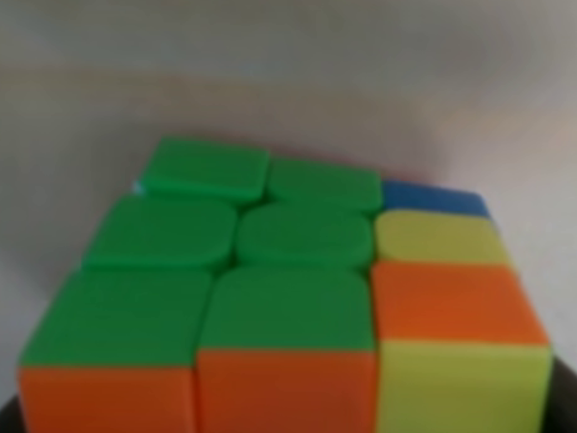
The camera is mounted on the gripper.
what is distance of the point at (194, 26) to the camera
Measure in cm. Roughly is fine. It's 14 cm away.
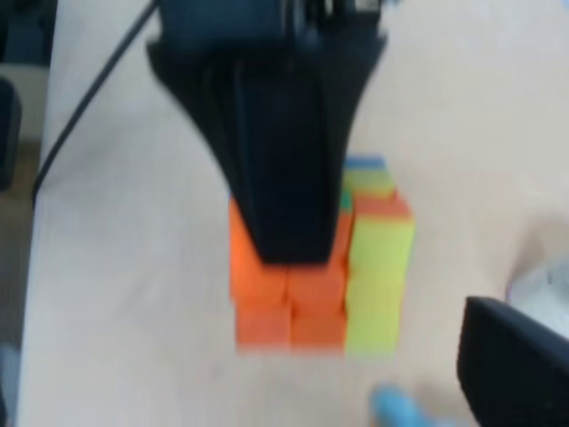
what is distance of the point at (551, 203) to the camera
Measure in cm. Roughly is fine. It's 46 cm away.
